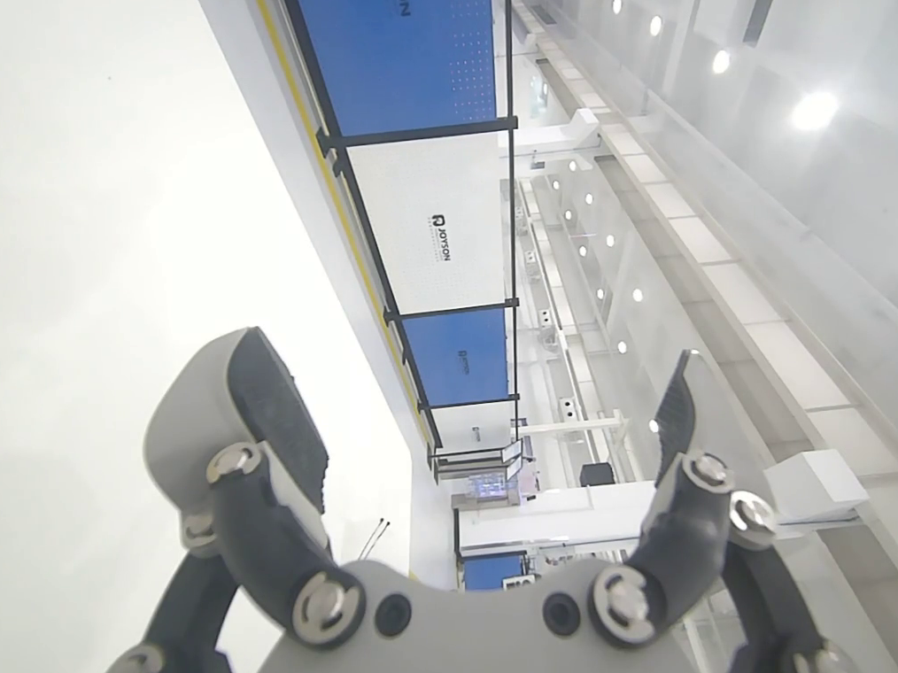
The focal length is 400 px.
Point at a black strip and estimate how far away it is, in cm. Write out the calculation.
Location: (498, 124)
Edge pixels: (330, 144), (518, 122)
Size in the image = sqrt((518 - 330)**2 + (144 - 122)**2) = 189 px
Physical size ~ 99.8 cm
Distance from the camera = focal length * physical size / size in the image = 400 * 99.8 / 189 = 211.2 cm
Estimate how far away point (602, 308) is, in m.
6.073
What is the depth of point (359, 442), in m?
0.630
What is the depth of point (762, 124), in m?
3.553
